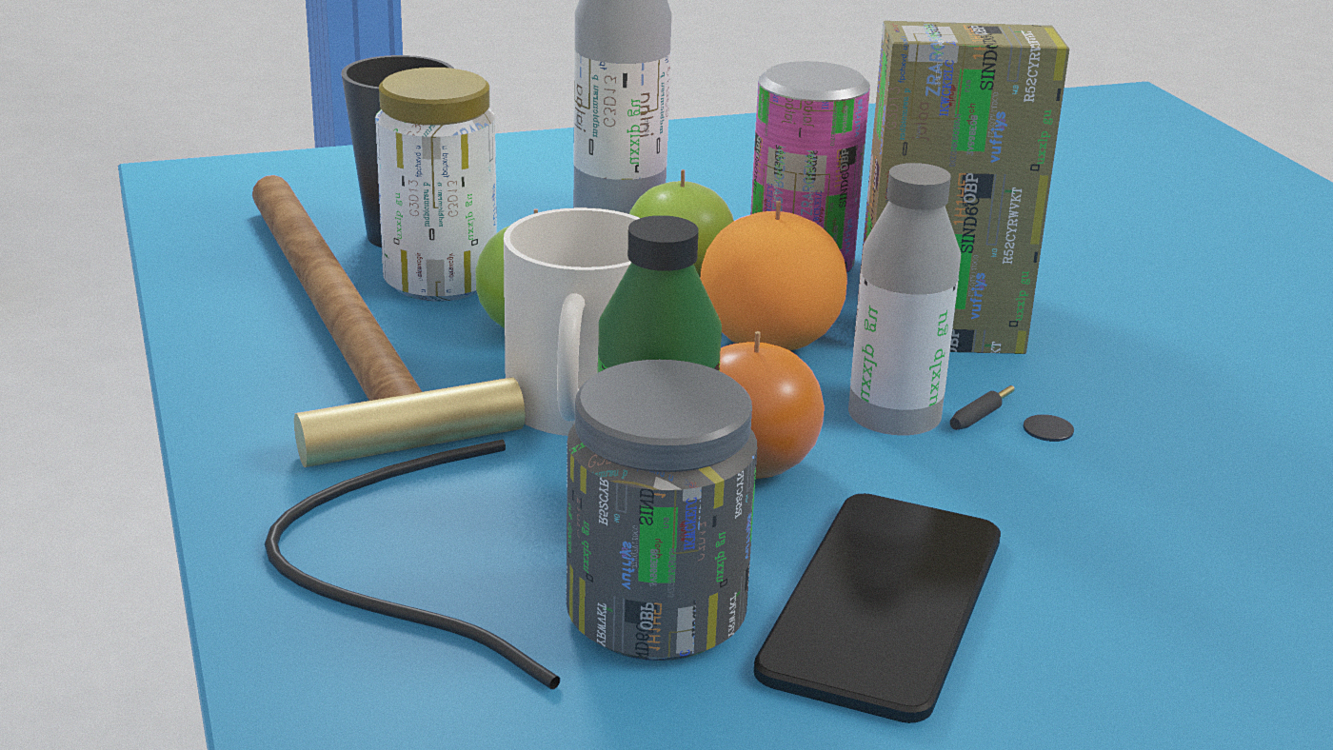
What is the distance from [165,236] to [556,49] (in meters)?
3.322

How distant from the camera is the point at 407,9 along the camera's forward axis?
459.6 centimetres

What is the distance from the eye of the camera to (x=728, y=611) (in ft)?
2.323

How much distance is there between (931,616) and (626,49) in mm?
457

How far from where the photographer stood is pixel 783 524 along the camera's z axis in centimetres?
80.6

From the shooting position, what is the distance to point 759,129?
1.024 m

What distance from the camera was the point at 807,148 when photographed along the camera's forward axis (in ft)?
3.297

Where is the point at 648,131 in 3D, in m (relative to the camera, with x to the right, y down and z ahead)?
(-0.011, -0.152, 1.077)

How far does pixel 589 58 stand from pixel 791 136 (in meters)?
0.142

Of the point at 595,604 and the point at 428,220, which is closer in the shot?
the point at 595,604

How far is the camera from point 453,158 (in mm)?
968

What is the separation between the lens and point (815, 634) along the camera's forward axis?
28.18 inches

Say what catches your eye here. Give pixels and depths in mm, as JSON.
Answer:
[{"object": "hammer", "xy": [372, 361], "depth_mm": 888}]

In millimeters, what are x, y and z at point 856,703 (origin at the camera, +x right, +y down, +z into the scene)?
(75, 130, 682)

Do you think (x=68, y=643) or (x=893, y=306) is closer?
(x=893, y=306)

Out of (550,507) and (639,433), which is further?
(550,507)

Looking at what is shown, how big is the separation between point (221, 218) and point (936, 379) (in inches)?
19.50

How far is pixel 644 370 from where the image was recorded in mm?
711
